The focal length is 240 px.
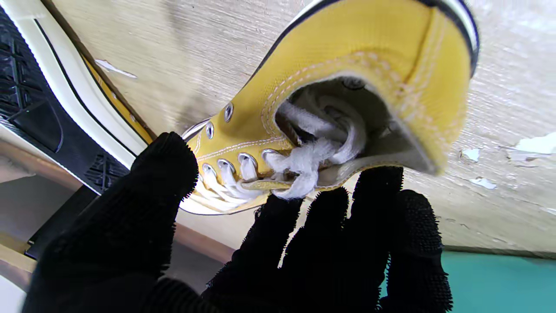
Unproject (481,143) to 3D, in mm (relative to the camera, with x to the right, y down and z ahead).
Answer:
(102, -11, 115)

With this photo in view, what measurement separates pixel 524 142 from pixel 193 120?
202mm

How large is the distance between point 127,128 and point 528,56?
24.9 cm

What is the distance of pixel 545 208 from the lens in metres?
0.127

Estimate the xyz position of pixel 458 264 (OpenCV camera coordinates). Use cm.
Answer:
(14.2, 7.4, 17.9)

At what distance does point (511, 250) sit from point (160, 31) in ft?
0.889

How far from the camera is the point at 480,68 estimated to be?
91 millimetres

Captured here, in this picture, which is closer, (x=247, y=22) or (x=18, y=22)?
(x=247, y=22)

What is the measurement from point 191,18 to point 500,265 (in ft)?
0.829

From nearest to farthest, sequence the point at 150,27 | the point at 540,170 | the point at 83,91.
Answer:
the point at 540,170
the point at 150,27
the point at 83,91

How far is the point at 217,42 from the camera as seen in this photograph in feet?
0.427

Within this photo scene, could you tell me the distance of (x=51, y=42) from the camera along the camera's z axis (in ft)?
0.519

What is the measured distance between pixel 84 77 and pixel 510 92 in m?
0.252

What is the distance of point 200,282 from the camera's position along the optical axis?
1.436 ft

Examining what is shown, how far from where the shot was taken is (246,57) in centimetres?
13.0

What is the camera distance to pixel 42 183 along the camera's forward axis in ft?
1.699

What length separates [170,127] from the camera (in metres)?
0.218

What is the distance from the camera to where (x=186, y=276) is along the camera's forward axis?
1.444ft

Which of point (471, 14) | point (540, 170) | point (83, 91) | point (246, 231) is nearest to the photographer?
point (471, 14)

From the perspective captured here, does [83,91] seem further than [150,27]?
Yes

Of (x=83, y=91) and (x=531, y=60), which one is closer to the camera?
(x=531, y=60)

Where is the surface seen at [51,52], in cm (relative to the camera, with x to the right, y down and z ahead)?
(-15.0, -7.7, 15.9)

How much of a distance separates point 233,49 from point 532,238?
0.711ft
